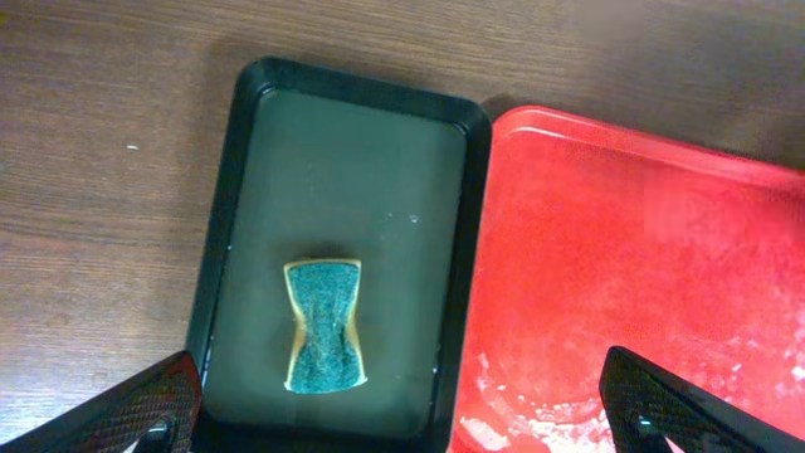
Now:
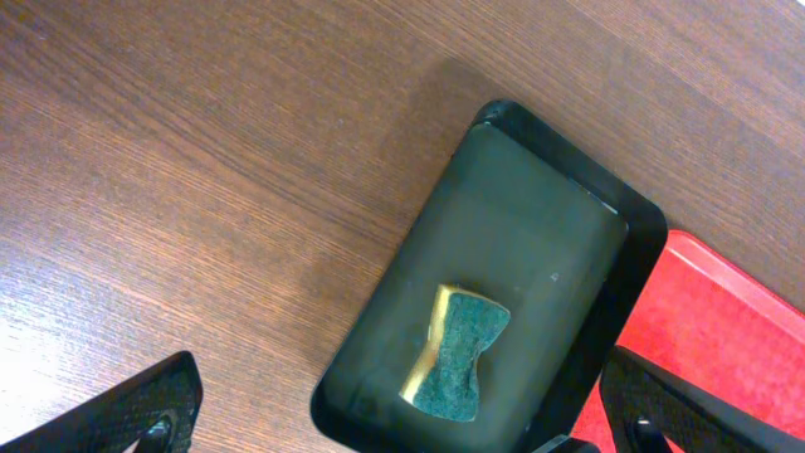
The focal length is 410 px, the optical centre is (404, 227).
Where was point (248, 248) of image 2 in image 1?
[79, 303]
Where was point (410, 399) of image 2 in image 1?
[288, 386]
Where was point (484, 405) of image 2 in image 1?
[380, 360]
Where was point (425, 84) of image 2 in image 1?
[198, 77]
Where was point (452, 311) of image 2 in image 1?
[294, 286]
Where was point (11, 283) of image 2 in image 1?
out of view
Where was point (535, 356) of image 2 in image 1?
[418, 295]
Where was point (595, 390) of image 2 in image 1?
[496, 304]
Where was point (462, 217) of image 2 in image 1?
[286, 189]
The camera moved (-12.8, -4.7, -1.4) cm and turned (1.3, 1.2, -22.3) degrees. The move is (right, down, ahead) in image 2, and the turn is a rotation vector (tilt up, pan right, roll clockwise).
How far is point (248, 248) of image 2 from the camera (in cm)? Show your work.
In image 1: (79, 303)
Lens distortion: small
Without the rotation = (79, 303) rotated by (-1.3, -1.2, 22.3) degrees = (58, 180)
Shift in x = 58 − 248 = -190 px
Pixels from centre = 58 − 404 = -346 px
Depth = (focal length × move right − pixels from centre × move ahead) / shift = (410 × (-12.8) − (-346) × (-1.4)) / (-190) = (-5248 − 484.4) / (-190) = -5732.4 / (-190) = 30.2 cm
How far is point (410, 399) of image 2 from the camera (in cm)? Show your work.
In image 1: (288, 386)
Lens distortion: small
Without the rotation = (288, 386) rotated by (-1.3, -1.2, 22.3) degrees = (224, 339)
Shift in x = 224 − 410 = -186 px
Pixels from centre = 224 − 404 = -180 px
Depth = (focal length × move right − pixels from centre × move ahead) / shift = (410 × (-12.8) − (-180) × (-1.4)) / (-186) = (-5248 − 252) / (-186) = -5500 / (-186) = 29.6 cm
